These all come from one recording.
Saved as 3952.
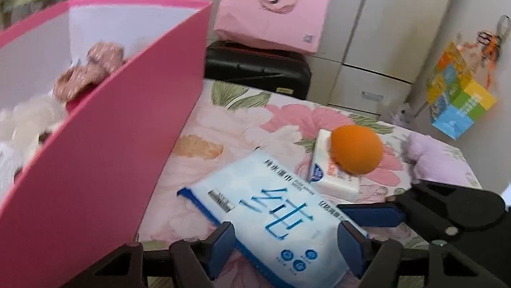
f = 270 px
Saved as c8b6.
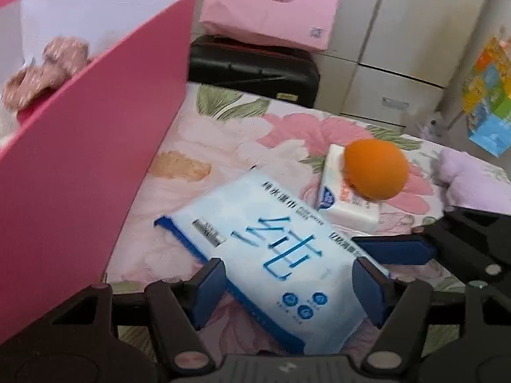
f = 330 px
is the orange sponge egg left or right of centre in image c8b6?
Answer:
Right
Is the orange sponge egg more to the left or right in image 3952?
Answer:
Right
